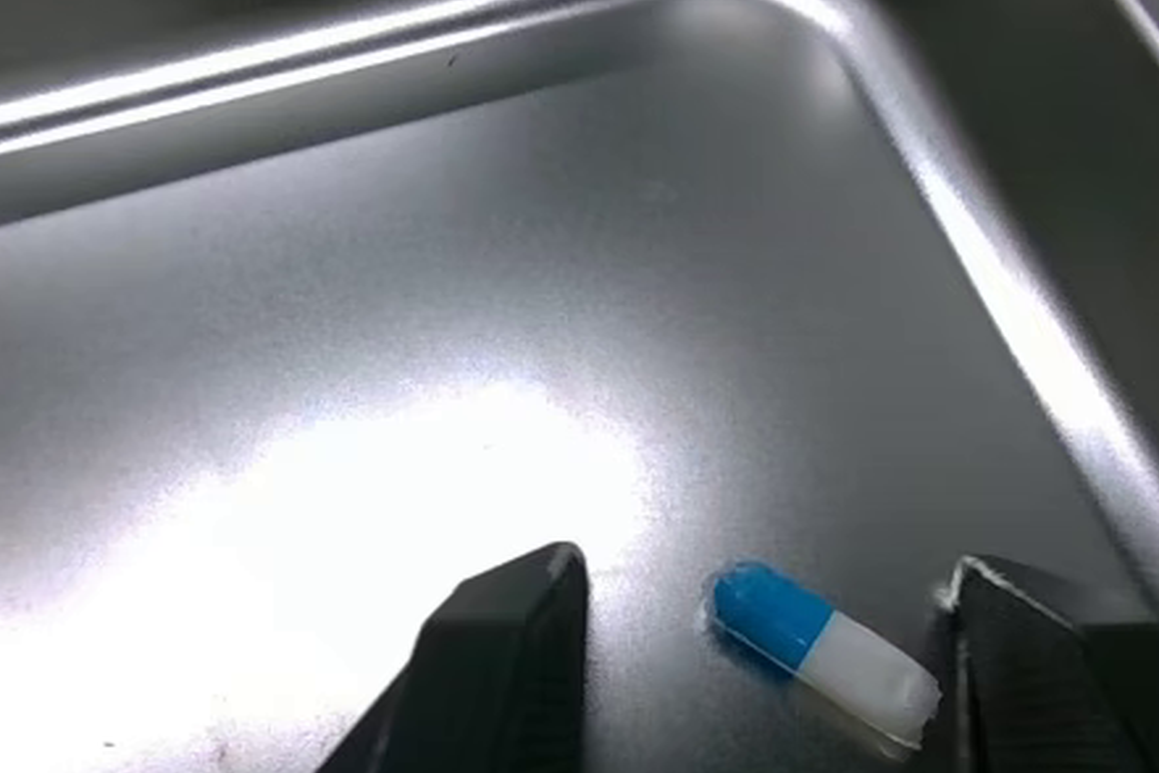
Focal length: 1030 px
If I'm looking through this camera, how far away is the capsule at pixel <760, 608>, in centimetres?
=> The depth is 10 cm.
